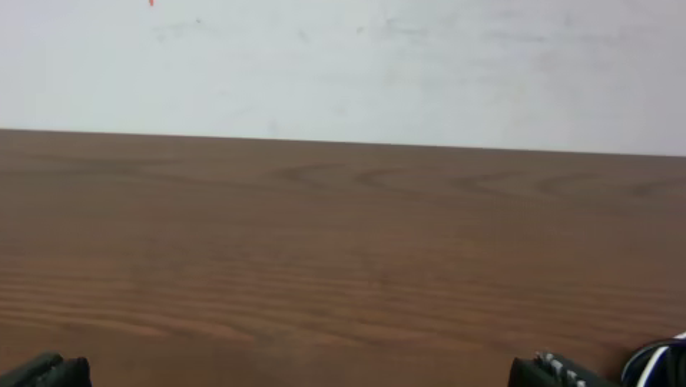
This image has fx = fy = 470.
[INFO] distance from camera to point <381, 122>: 24 inches
[INFO] viewer distance to point <599, 118>: 25 inches
[INFO] point <118, 331> camera depth: 12 inches
[INFO] camera-to-point <255, 227> distance: 17 inches
[INFO] point <118, 331> to point <255, 227> dist: 6 inches
[INFO] nearest to cam (point <524, 241>|point <490, 189>): point <524, 241>
